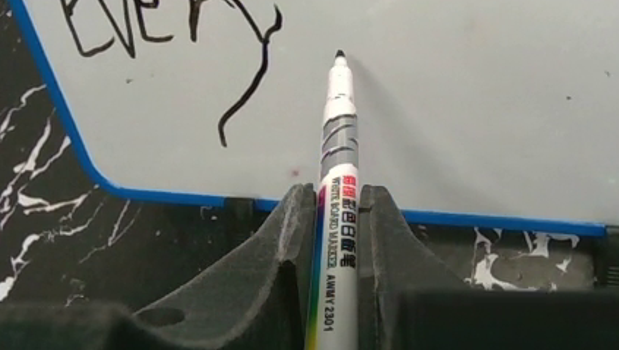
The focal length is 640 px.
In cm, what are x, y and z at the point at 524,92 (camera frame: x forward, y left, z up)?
(20.3, -7.1, 2.7)

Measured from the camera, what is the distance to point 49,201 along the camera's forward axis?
0.347 meters

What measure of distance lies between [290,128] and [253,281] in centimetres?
16.1

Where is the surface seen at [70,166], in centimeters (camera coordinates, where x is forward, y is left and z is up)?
(35.0, 12.6, 0.5)

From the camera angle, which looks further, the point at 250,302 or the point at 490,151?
the point at 490,151

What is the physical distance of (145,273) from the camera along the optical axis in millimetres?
313

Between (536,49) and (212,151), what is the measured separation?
13.8cm

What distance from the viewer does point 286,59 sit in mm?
228

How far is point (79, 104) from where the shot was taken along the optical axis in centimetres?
27.5

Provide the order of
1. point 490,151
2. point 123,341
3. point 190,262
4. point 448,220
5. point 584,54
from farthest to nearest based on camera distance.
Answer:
1. point 190,262
2. point 448,220
3. point 490,151
4. point 584,54
5. point 123,341

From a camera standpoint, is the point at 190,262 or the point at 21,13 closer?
the point at 21,13

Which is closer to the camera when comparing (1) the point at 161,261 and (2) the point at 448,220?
(2) the point at 448,220

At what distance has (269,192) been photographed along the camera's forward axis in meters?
0.272

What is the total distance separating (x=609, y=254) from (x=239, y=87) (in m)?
0.149

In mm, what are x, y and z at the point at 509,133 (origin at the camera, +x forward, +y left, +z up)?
(214, -70, 14)

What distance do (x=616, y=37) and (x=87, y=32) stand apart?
192 mm

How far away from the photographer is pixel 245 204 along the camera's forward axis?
10.51 inches

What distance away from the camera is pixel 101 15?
9.55 inches

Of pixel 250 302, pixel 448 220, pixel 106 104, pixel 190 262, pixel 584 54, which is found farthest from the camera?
pixel 190 262

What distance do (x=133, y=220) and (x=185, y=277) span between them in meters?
0.043

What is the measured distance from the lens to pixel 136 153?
282mm

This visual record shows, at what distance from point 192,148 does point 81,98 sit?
0.051m

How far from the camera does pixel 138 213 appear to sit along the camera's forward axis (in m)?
0.326
